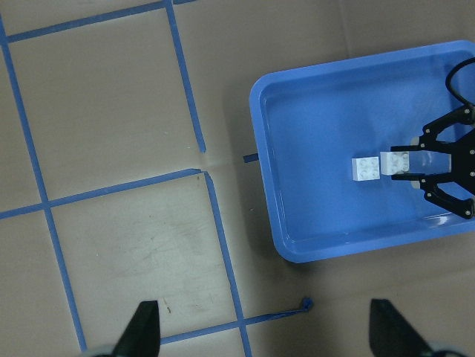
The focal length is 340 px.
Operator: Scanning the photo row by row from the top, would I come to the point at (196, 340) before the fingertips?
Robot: No.
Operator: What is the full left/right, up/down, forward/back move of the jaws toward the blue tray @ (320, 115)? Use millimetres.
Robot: Right 103 mm; up 111 mm; forward 355 mm.
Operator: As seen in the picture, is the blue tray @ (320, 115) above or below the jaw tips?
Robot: Above.
